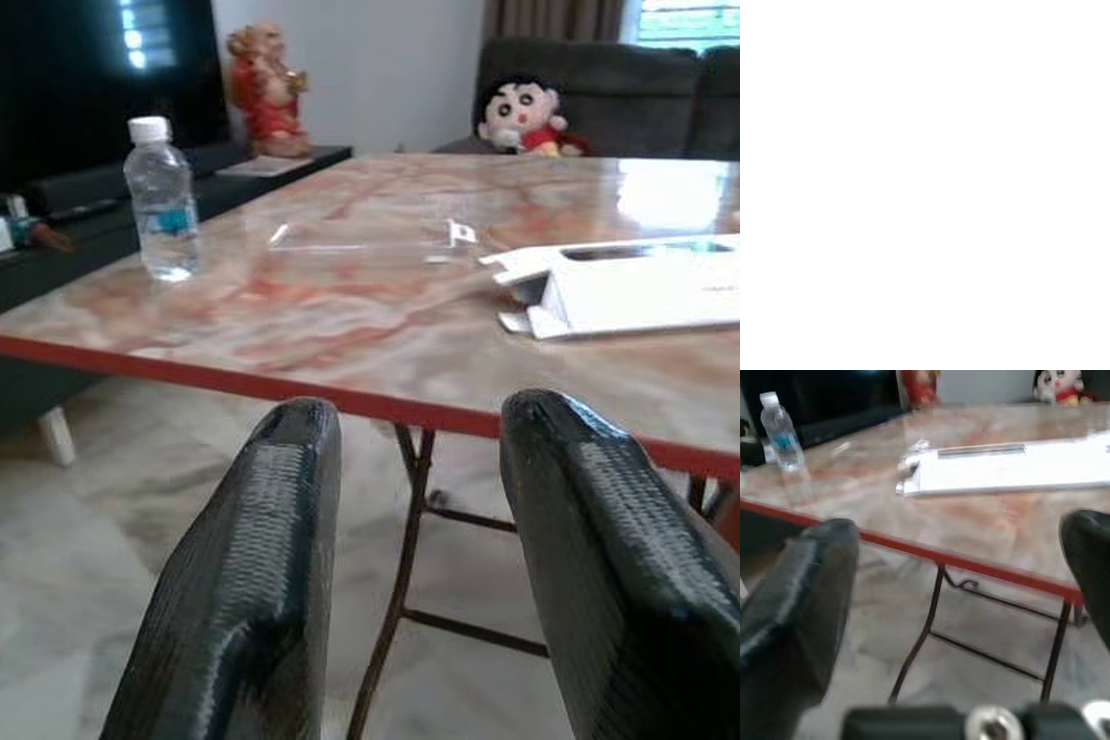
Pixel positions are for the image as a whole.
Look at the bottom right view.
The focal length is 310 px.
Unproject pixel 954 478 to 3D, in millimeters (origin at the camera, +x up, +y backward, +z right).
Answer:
(103, -417, 39)

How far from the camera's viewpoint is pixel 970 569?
0.272 metres

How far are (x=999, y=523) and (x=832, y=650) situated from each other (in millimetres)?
273

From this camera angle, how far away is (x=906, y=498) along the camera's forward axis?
0.404 metres

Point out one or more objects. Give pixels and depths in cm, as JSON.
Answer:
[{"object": "box", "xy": [1009, 468], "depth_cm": 41.5}]

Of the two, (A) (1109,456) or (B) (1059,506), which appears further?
(A) (1109,456)

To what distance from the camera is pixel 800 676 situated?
0.068m

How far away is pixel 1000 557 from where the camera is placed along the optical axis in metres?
0.272

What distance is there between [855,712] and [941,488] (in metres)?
0.376

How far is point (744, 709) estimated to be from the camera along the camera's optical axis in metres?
0.054

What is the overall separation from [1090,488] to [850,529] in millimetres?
366

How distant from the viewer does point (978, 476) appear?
41.2cm

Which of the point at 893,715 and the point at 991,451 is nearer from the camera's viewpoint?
the point at 893,715

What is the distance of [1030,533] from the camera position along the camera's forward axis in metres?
0.300

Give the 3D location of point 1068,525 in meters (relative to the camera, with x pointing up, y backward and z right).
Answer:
(0.009, -0.093, 0.043)

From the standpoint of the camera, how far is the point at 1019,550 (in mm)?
278

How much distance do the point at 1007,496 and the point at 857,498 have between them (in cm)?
19.9

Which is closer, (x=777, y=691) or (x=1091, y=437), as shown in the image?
(x=777, y=691)
